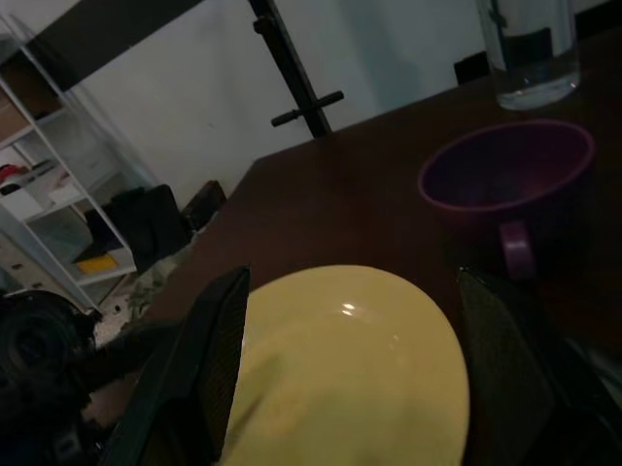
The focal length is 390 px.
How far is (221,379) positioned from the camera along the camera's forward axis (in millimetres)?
79

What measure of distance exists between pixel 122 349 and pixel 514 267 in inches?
8.56

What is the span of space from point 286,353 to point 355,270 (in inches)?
2.85

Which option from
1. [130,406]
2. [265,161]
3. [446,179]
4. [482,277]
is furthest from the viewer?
[265,161]

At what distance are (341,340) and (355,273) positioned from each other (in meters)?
0.049

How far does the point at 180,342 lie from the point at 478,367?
0.069 metres

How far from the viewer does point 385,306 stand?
0.795ft

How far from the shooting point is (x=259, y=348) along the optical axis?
272 mm

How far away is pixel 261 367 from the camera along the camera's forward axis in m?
0.256

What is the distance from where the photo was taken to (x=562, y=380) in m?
0.066

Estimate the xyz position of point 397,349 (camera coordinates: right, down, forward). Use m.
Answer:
(0.048, 0.067, 0.218)

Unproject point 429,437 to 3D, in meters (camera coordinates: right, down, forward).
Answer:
(0.051, 0.090, 0.169)

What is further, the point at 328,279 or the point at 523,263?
the point at 328,279

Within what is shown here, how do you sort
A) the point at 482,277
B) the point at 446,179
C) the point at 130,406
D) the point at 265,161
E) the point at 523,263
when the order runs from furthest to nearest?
the point at 265,161 > the point at 446,179 > the point at 523,263 > the point at 482,277 > the point at 130,406

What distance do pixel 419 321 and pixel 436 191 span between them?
0.079 m

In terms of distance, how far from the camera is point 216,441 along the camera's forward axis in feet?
0.242

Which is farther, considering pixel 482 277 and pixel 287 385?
pixel 287 385

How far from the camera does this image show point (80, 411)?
0.211 m

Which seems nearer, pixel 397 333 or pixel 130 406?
pixel 130 406

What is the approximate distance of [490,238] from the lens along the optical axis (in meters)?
0.208

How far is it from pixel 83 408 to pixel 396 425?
0.548 feet

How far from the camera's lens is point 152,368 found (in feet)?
0.227

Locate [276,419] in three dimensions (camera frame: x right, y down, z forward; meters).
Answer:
(-0.019, 0.106, 0.218)
